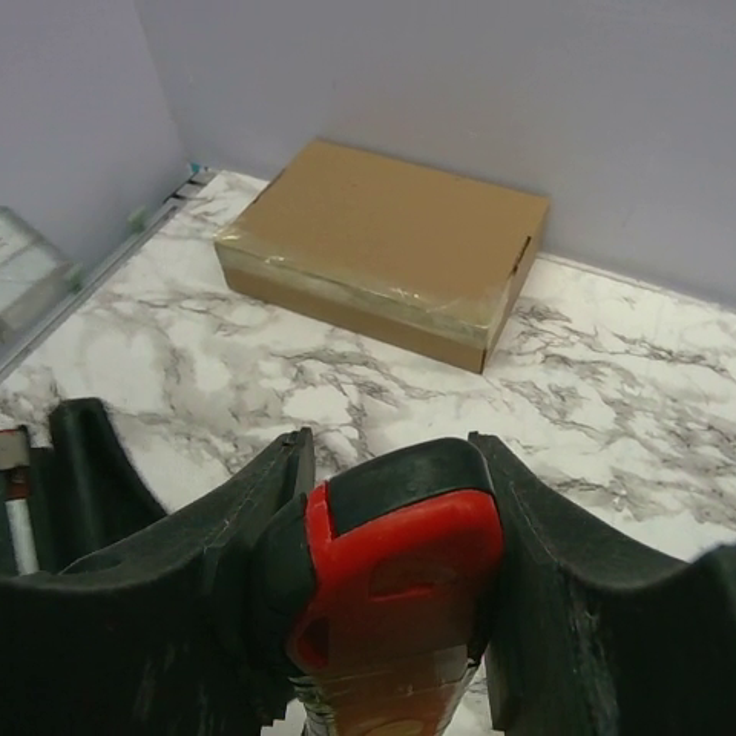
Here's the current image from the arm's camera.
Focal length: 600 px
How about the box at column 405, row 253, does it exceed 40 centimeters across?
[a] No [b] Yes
a
